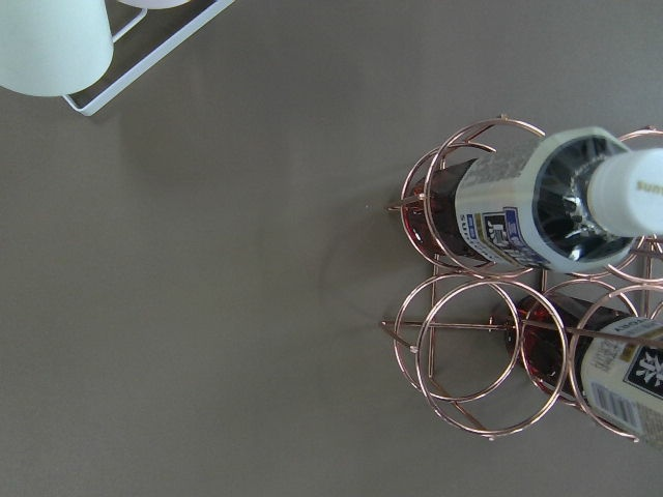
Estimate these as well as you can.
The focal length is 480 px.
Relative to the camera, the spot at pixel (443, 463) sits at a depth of 387 millimetres.
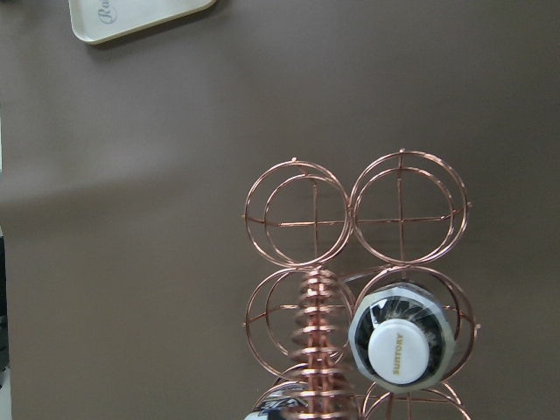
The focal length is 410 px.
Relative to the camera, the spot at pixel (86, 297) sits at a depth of 530 millimetres.
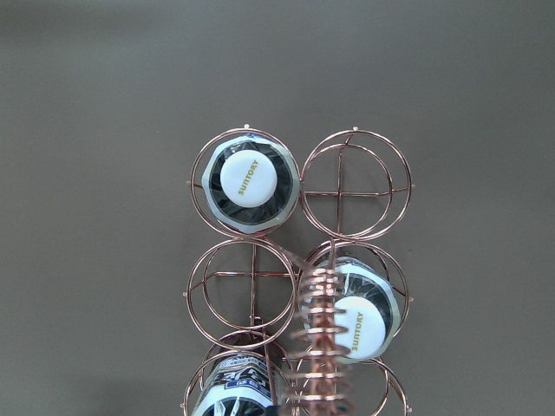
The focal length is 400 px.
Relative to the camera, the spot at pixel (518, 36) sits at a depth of 423 millimetres.
